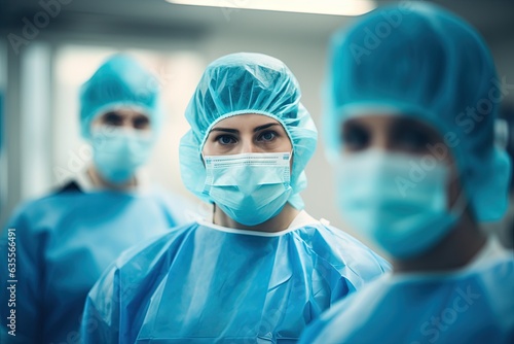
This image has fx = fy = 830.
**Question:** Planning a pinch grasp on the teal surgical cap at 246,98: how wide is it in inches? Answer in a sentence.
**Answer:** For the teal surgical cap at 246,98, the width is 9.6 in.

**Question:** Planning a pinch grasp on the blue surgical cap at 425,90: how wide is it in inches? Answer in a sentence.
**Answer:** For the blue surgical cap at 425,90, the width is 9.0 in.

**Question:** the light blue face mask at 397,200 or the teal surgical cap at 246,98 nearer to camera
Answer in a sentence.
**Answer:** Depth-wise, of the light blue face mask at 397,200 and the teal surgical cap at 246,98, the nearer is the light blue face mask.

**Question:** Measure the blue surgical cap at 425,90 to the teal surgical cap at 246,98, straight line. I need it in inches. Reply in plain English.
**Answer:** Straight-line distance, the blue surgical cap at 425,90 to the teal surgical cap at 246,98: 16.0 in.

